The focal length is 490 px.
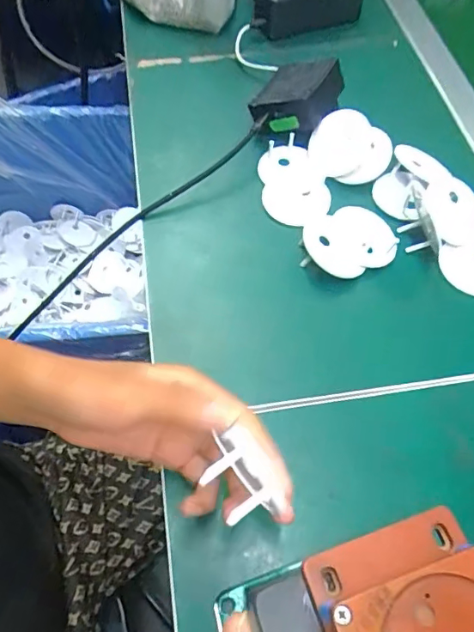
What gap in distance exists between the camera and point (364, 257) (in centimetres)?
42.0

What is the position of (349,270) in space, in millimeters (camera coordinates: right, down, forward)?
(95, -38, 416)

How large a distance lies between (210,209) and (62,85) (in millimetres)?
878

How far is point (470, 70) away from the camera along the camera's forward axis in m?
0.91

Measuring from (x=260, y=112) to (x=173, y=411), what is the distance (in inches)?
13.81

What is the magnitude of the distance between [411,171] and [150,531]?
44.8cm

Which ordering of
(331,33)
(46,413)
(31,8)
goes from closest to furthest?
(46,413), (331,33), (31,8)

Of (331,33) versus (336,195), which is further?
(331,33)

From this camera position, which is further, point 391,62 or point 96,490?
point 391,62

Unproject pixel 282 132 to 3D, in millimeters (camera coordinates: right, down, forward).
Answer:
(46, -182, 487)

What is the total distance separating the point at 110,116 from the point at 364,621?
0.74 meters

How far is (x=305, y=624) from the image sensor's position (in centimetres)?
24.8

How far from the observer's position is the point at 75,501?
1.567 ft

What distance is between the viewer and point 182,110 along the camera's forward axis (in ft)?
1.91

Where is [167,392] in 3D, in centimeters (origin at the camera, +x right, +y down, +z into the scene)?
(-3.6, 4.0, 25.4)

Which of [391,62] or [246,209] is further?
[391,62]

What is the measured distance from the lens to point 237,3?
63.7 centimetres

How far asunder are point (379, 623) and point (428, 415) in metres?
0.20

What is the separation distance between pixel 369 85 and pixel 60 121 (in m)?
0.47

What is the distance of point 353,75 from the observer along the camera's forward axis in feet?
1.96

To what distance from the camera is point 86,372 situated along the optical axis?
0.27m

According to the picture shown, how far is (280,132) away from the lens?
0.49 m

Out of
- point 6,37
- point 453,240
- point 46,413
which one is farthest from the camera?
point 6,37
